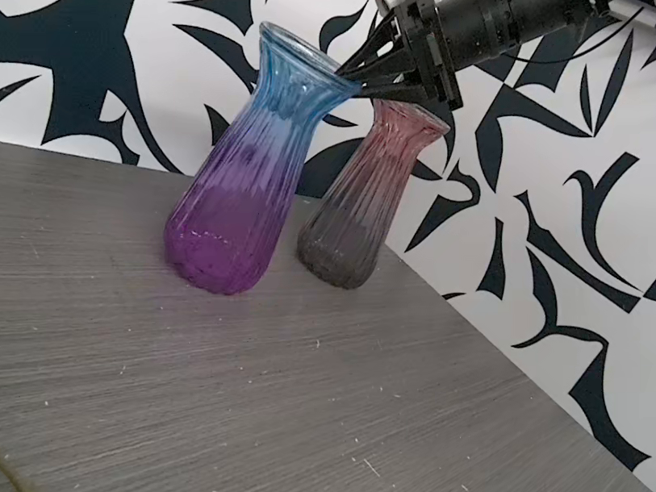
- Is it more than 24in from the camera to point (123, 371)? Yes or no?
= no
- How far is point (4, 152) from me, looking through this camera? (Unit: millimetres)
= 535
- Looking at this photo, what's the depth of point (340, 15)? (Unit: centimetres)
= 79.1
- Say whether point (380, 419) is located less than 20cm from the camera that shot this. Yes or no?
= no
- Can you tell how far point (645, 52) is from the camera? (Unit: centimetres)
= 71.3
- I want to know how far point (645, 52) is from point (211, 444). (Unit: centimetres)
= 70.9
